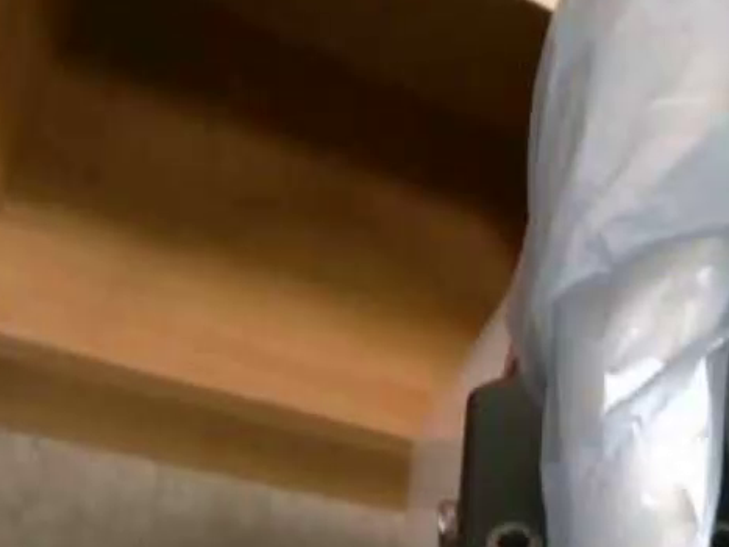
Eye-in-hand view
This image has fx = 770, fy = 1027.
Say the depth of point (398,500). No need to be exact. Roughly 0.48m
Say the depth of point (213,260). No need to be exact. Roughly 0.47m
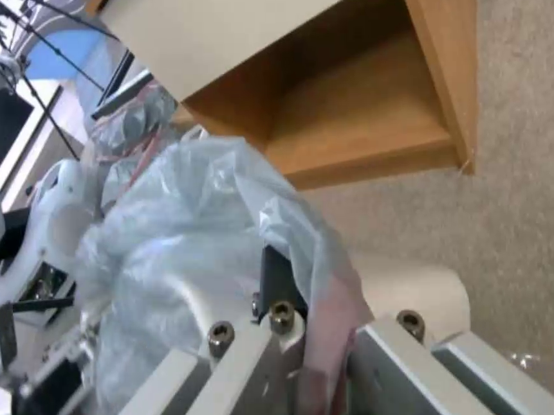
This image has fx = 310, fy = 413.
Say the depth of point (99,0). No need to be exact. Roughly 0.41m
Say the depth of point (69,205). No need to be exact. Roughly 1.24m
